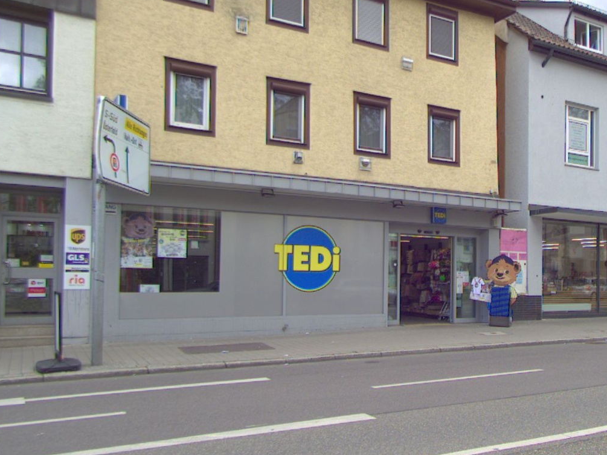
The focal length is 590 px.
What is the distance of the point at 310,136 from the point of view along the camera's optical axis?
1450 centimetres

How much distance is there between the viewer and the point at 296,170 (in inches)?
564

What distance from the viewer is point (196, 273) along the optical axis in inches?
533

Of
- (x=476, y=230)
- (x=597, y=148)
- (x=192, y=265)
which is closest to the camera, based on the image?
(x=192, y=265)

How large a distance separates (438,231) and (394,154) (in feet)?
8.04

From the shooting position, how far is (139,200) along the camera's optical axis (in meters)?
12.9

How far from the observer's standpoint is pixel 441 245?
57.2 feet

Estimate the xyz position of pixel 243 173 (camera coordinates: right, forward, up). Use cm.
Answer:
(-121, 1290, 108)

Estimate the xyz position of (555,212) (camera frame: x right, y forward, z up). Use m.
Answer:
(7.62, 17.19, 0.47)

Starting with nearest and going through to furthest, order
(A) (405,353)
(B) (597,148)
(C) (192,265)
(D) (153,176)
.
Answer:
1. (A) (405,353)
2. (D) (153,176)
3. (C) (192,265)
4. (B) (597,148)

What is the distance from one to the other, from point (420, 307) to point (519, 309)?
10.2ft

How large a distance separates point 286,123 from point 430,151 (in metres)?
4.14

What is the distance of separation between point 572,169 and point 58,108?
14203mm

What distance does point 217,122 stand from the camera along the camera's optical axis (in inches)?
538

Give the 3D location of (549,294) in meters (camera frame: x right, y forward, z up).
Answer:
(8.00, 18.43, -2.09)

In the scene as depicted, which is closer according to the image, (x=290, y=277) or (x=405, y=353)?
(x=405, y=353)

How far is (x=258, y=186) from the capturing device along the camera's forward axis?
13.5 meters

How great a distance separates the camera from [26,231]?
18736 millimetres

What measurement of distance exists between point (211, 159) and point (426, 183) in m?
5.67

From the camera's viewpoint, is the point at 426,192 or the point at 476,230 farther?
the point at 476,230

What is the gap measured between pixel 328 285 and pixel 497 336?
4.24 meters

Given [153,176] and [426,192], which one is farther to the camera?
[426,192]

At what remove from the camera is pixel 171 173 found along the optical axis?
12.4 m
